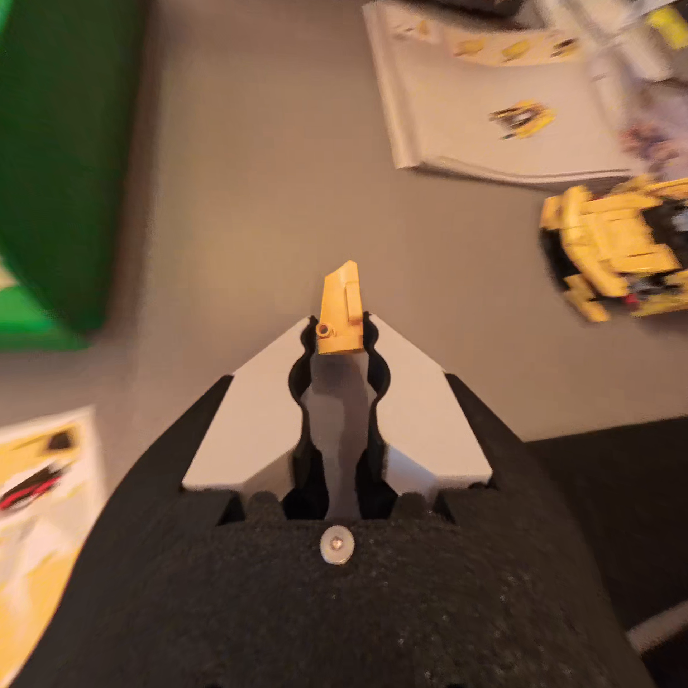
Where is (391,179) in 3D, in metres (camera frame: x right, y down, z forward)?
(0.038, -0.129, 0.227)

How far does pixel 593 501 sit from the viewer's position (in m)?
0.18

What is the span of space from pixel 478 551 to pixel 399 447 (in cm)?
2.6

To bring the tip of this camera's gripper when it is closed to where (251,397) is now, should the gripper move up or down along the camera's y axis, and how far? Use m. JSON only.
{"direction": "down", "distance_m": 0.030}

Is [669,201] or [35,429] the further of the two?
[669,201]

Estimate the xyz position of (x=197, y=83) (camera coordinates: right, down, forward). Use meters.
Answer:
(-0.101, -0.180, 0.200)

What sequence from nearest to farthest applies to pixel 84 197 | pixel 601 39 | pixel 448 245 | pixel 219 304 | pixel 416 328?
1. pixel 84 197
2. pixel 219 304
3. pixel 416 328
4. pixel 448 245
5. pixel 601 39

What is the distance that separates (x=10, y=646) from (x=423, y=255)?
0.28 m

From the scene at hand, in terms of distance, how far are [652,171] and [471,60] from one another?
238mm

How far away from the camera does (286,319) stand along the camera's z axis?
0.17 metres

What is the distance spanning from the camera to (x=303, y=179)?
20.4cm

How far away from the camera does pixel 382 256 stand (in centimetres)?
20.6

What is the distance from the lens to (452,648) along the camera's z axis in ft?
0.13

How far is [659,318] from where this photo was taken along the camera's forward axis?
27.9cm

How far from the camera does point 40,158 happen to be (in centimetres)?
8.6

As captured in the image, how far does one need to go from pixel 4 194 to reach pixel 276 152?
168 mm

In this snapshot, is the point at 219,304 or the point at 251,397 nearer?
the point at 251,397

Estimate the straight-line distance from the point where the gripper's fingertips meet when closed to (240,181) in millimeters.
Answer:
121

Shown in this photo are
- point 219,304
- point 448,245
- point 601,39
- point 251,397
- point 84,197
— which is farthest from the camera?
point 601,39

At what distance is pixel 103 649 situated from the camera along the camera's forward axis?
39 mm

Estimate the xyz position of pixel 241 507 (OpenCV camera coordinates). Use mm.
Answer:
(-22, 35, 62)

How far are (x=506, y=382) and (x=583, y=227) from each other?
0.14 metres

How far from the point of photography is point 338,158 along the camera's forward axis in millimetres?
218

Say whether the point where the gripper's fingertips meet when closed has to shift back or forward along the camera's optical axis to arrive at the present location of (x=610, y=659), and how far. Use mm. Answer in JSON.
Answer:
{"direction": "back", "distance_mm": 112}

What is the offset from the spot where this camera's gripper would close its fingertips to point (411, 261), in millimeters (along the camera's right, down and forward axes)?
(50, -46, 60)

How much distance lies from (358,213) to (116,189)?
0.14 m

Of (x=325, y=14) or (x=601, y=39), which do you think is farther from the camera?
(x=601, y=39)
